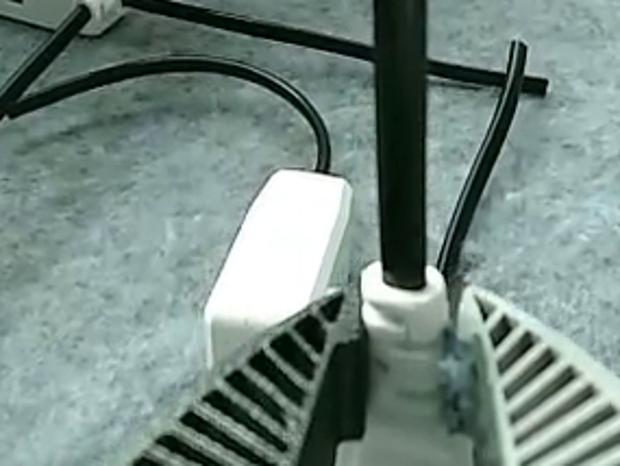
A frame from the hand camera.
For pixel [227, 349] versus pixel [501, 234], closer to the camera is pixel [227, 349].
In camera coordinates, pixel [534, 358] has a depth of 109 mm.
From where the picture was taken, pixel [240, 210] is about 249 mm away.
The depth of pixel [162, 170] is 263 mm.
